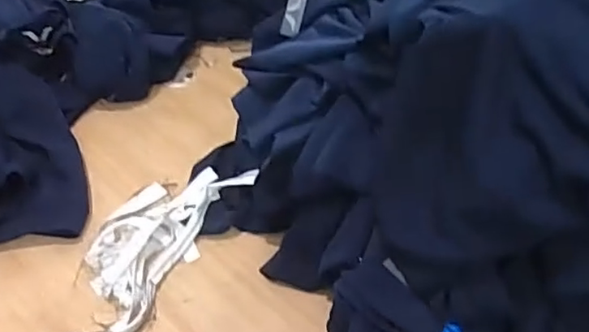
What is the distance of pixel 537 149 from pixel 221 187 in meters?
0.46

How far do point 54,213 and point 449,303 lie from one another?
21.24 inches

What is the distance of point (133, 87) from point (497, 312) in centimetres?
69.4

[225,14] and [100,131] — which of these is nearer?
[100,131]

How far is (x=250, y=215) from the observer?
773mm

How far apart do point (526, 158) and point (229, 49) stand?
2.365ft

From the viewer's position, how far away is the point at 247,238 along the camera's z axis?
791 millimetres

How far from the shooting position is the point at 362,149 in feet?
2.29

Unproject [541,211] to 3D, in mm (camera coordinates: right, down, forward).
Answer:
(230, 42, 533)

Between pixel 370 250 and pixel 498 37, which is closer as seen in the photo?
pixel 498 37

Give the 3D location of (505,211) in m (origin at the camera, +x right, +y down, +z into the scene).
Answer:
(0.201, 0.043, 0.546)

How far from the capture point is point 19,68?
95.9cm

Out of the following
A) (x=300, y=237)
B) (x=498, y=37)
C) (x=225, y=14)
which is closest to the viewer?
(x=498, y=37)

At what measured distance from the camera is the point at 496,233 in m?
0.55

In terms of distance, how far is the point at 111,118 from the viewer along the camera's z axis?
38.46 inches

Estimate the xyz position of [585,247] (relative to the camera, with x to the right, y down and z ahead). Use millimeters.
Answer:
(266, 75, 523)

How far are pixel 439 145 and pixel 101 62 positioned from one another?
2.040 feet

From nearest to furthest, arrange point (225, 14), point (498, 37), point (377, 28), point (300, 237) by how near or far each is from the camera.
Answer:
point (498, 37) < point (377, 28) < point (300, 237) < point (225, 14)

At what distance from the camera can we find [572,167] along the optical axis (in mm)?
509

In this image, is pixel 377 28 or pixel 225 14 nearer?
pixel 377 28

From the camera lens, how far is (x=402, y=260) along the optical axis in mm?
632

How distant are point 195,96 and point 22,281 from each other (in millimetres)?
422

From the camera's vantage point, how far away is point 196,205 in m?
0.82
